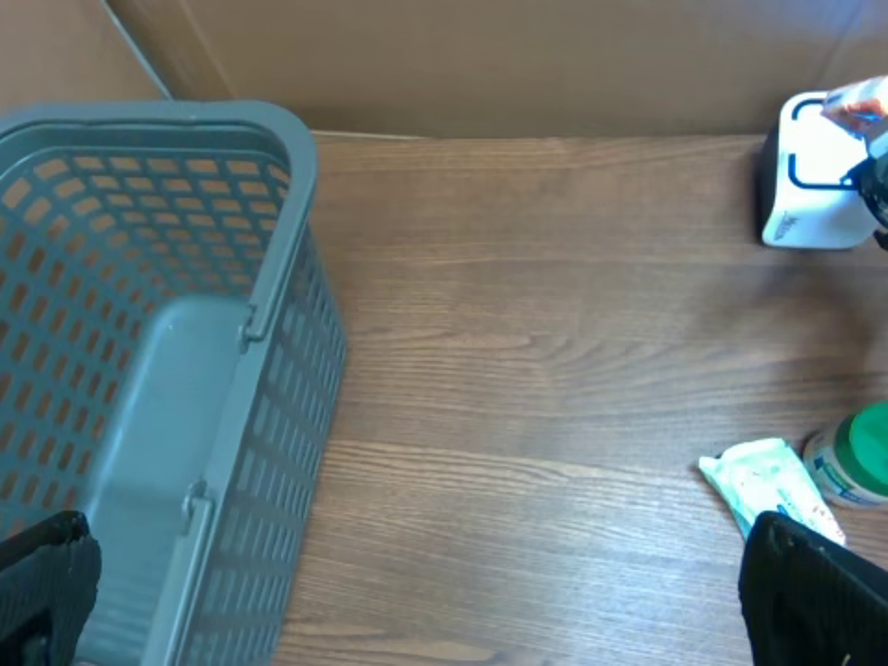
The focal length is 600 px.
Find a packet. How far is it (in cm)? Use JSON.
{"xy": [761, 480], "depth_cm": 48.2}
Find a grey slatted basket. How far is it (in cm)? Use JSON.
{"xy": [89, 367], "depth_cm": 59.0}
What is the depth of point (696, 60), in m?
0.587
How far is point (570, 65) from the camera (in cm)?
62.6
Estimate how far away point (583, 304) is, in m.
0.605
